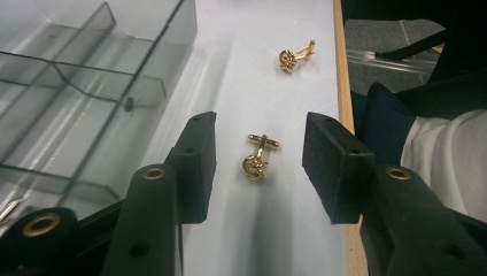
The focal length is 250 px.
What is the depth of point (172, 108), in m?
0.150
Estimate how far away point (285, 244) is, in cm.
11.1
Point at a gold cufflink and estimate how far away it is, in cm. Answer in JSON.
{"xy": [290, 59], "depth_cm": 16.4}
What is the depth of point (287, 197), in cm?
12.3
